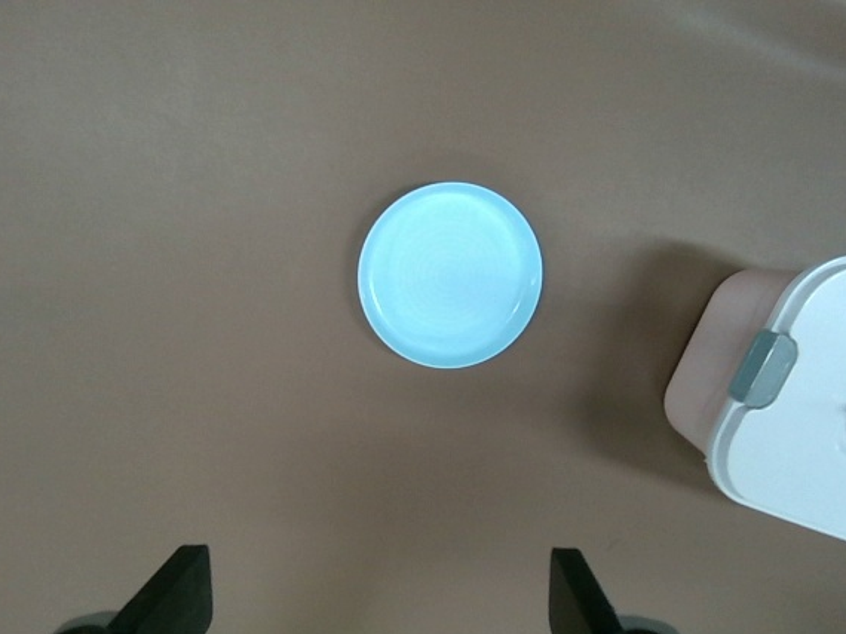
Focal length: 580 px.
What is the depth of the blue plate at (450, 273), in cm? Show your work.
True size: about 18.7 cm
Opposite edges: (450, 183), (450, 368)
Size in pixels = 368 - 183 = 185 px
Depth = focal length * true size / size in pixels = 580 * 18.7 / 185 = 58.6 cm
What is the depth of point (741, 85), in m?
0.577
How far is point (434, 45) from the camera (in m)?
0.538
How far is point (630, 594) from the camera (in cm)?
72.5
